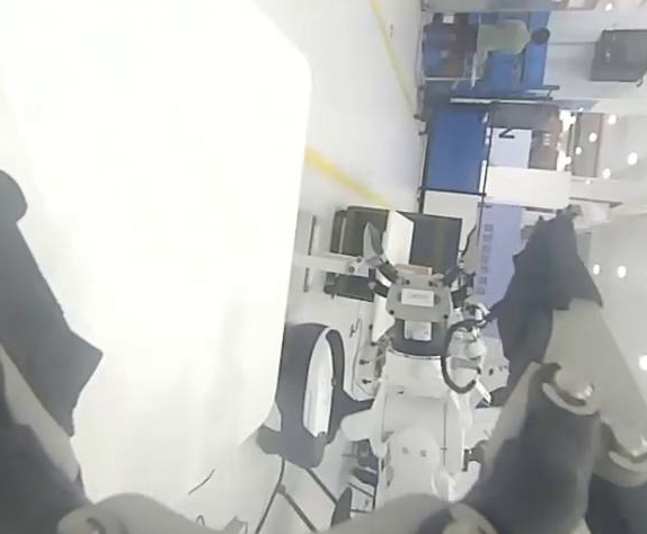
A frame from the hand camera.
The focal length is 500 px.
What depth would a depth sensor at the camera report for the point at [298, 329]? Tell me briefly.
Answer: Close to 2.86 meters.
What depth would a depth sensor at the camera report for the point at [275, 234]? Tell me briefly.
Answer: Close to 0.76 meters.
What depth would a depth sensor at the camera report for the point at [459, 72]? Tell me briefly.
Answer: Close to 5.20 meters.
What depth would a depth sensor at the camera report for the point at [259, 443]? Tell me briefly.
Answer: Close to 2.94 meters.
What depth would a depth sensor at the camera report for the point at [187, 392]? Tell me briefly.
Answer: Close to 0.57 meters.
